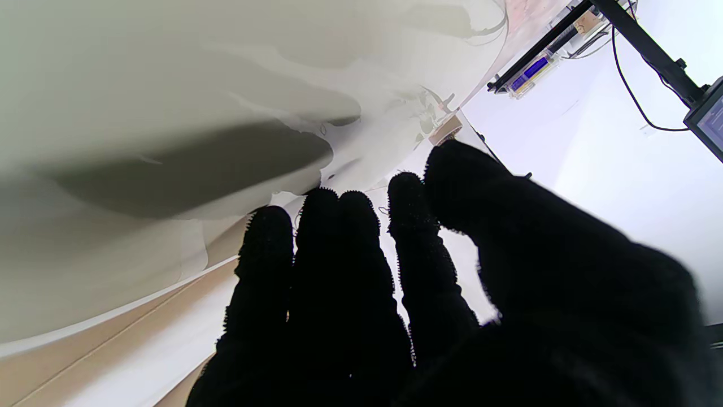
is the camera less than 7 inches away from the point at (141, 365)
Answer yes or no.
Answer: no
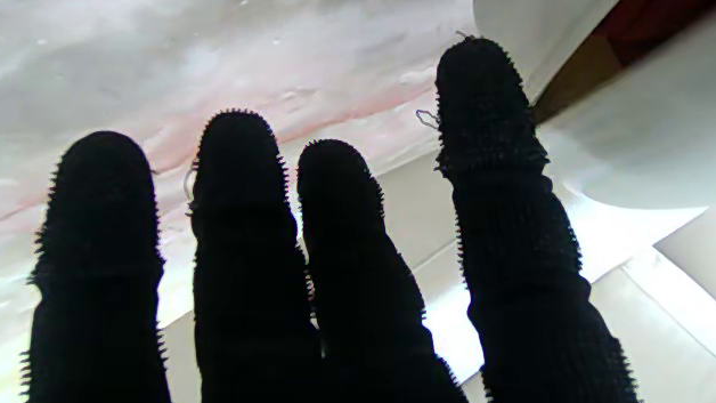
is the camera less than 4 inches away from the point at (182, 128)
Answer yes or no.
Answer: no
